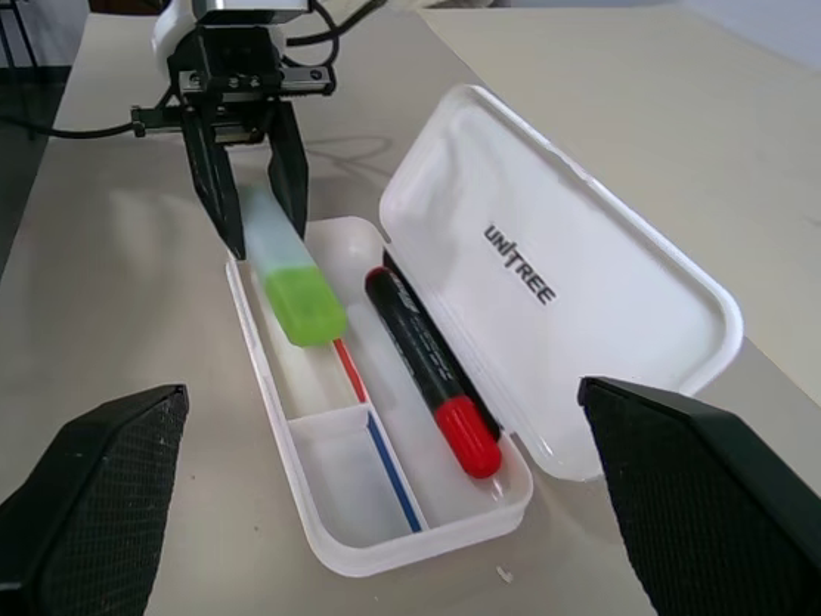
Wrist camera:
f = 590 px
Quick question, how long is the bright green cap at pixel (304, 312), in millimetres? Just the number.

40

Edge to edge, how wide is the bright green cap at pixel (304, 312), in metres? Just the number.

0.027

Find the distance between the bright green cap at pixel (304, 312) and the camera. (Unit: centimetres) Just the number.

26.0

